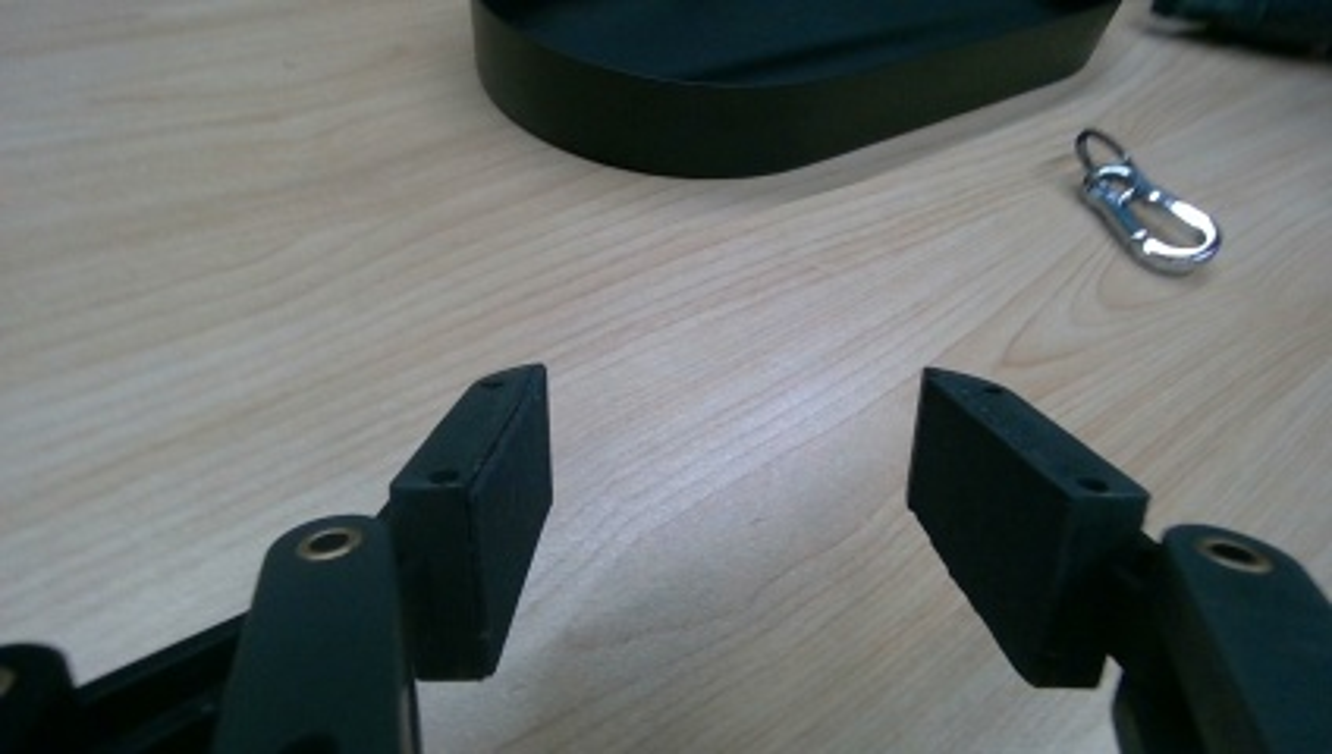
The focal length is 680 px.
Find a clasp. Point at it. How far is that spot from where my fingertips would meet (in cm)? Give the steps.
Where the fingertips would meet: at (728, 416), depth ≈ 11.2 cm
Clasp: at (1148, 202), depth ≈ 22.3 cm
Forward = object depth - fingertip depth = 22.3 - 11.2 = 11.1 cm
Right of the fingertips ≈ 15.0 cm
Down from the fingertips ≈ -6.4 cm
Straight-line distance = √(forward² + right² + down²) = √(11.1² + 15.0² + (-6.4)²) = 19.7 cm
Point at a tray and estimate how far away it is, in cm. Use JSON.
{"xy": [786, 108], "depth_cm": 20.4}
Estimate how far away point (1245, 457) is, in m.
0.161
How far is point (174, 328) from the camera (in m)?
0.156
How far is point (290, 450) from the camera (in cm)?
13.9
